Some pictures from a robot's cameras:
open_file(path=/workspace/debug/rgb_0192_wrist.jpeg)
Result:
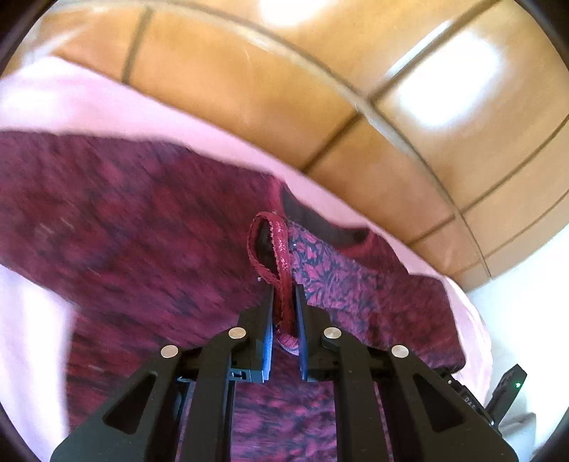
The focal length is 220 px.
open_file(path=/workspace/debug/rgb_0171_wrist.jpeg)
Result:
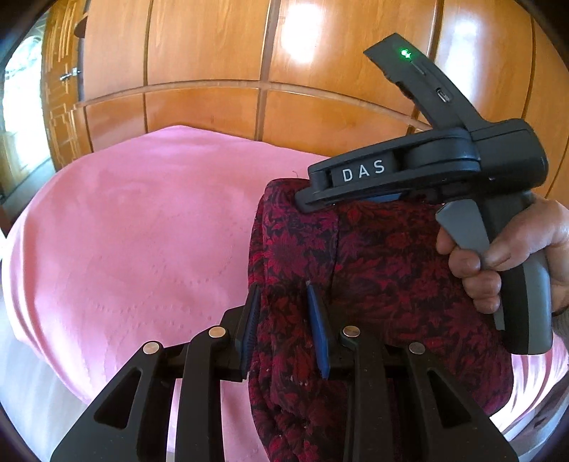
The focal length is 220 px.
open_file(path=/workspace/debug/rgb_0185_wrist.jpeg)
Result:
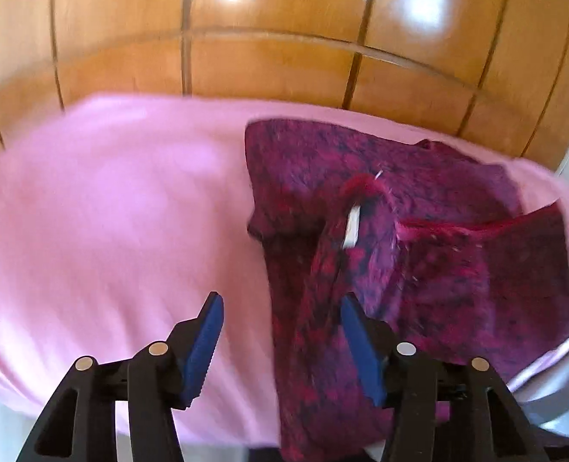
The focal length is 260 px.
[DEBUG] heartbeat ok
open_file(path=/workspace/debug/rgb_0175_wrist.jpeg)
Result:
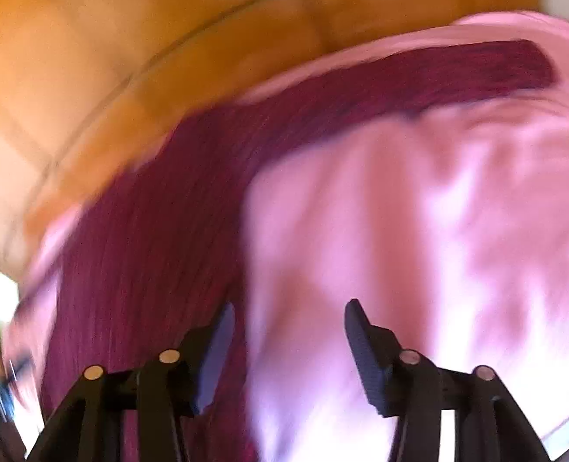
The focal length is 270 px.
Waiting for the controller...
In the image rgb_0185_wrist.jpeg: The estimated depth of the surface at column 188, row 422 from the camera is five inches.
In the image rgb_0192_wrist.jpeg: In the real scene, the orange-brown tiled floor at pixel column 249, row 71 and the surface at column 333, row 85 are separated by five inches, point to point.
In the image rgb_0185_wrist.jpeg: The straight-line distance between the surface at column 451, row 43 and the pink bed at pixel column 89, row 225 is twenty-nine inches.
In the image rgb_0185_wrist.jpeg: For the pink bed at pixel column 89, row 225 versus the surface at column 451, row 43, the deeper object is the surface at column 451, row 43.
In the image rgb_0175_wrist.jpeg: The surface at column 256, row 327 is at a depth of seven inches.
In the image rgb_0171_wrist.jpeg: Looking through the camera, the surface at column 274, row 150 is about seventeen inches away.
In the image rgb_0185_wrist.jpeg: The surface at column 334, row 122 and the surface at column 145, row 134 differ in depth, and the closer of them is the surface at column 145, row 134.
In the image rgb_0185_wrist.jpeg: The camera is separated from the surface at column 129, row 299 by six inches.
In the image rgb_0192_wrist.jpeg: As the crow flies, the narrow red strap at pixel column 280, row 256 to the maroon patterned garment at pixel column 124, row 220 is four inches.
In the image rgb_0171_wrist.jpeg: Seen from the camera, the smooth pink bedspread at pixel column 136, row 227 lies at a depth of eight inches.
